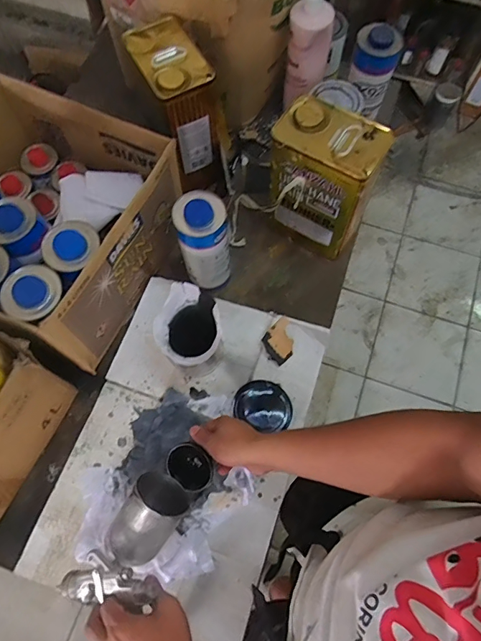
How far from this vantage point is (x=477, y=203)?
172.0 cm

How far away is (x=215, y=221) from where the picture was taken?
65.0 cm

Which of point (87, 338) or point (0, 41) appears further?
point (0, 41)

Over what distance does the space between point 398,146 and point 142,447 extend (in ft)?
5.416

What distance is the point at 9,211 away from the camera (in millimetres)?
631

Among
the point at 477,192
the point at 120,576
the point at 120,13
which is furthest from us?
the point at 477,192

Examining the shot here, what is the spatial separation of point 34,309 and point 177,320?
8.50 inches

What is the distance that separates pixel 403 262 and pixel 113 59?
46.54 inches

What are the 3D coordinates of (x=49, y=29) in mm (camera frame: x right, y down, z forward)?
(-786, -1192, 1742)

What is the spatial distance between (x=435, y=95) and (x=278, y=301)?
4.614ft

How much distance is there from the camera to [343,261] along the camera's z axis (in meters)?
0.825

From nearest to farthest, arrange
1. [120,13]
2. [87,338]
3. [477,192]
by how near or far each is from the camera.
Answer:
[87,338] → [120,13] → [477,192]

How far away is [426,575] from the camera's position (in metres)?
0.315

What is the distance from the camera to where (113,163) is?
79.9 cm

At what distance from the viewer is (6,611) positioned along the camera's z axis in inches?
45.39

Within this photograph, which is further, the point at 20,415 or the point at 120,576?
the point at 20,415

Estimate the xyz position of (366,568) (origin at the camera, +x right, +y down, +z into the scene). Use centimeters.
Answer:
(10.4, 20.5, 35.2)

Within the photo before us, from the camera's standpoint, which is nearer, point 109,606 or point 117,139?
point 109,606

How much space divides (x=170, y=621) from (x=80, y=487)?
0.972 ft

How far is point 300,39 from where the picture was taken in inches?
31.40

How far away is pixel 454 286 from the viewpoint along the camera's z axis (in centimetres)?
159.7

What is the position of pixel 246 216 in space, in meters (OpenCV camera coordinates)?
(0.012, -0.215, 0.878)

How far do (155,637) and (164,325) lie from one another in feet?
1.320
